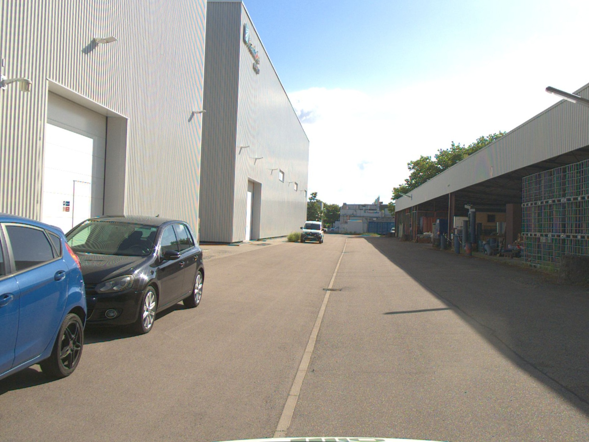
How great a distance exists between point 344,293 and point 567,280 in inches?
265

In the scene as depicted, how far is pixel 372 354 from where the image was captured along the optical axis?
7391 millimetres

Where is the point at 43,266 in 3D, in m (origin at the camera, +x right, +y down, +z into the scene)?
(-2.23, 0.39, 5.34)

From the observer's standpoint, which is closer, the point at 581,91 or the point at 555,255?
the point at 581,91

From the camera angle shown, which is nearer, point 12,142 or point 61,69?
point 12,142

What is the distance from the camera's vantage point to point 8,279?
15.3 ft

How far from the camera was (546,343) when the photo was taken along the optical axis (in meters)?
7.79

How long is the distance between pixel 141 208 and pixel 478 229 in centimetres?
2523

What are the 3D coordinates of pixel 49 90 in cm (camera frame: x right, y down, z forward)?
(-578, -292, 1410)

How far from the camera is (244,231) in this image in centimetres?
4056

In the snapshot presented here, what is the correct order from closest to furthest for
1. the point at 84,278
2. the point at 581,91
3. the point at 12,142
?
the point at 84,278 < the point at 12,142 < the point at 581,91

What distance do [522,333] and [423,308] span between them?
2847 millimetres

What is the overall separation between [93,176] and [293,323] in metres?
10.9

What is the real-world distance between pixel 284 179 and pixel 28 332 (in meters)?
58.9

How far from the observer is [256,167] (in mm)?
44287

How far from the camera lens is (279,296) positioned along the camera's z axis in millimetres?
13088

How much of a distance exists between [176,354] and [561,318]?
6.49 meters

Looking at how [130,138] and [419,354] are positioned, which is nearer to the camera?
[419,354]

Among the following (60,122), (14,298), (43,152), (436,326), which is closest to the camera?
(14,298)

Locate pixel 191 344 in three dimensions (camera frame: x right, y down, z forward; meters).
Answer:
(-1.29, 1.48, 7.51)

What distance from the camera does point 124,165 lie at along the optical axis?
19089 mm

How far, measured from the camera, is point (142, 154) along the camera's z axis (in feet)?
67.1

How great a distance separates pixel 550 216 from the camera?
21104mm
